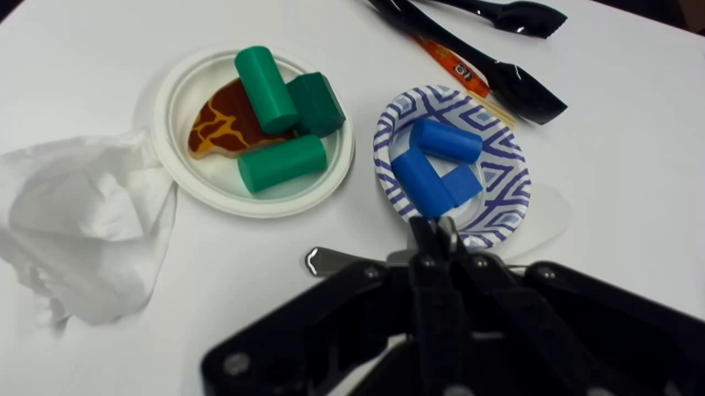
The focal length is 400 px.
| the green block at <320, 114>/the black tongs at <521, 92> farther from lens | The black tongs |
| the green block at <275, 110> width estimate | 29 mm |
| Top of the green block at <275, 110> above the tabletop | 43 mm |
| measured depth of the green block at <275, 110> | 289 mm |
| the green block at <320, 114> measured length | 48 mm |
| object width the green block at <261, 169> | 27 mm |
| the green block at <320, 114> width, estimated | 31 mm |
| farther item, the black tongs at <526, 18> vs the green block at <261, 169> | The black tongs |
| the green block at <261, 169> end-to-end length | 64 mm |
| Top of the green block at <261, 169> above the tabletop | 30 mm |
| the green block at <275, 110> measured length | 66 mm |
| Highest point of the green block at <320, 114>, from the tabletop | 43 mm |
